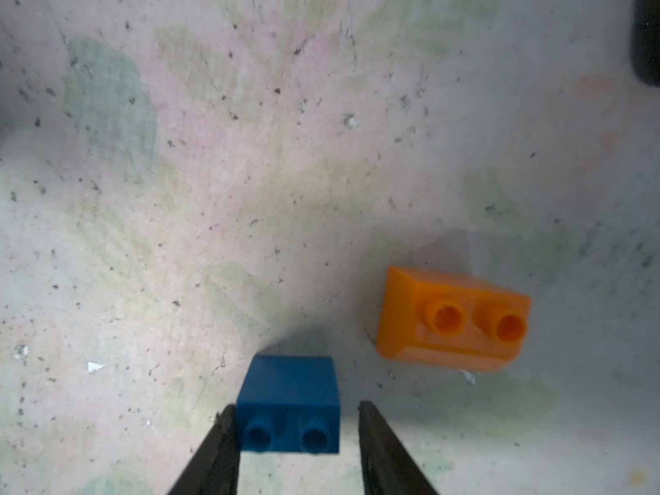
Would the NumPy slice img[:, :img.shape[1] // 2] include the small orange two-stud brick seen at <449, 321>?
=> No
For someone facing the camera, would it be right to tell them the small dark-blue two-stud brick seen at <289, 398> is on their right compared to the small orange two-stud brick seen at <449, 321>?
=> Yes
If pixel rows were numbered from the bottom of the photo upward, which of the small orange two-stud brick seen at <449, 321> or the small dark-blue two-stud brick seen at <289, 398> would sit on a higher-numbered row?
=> The small orange two-stud brick
